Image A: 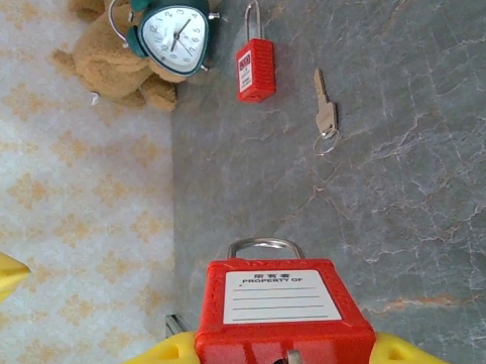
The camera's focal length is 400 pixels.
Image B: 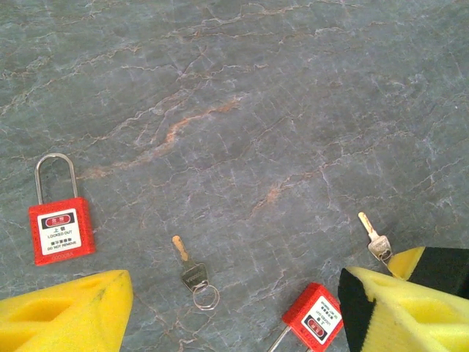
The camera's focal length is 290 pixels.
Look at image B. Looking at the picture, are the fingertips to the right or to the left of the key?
left

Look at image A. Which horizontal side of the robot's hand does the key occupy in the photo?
right

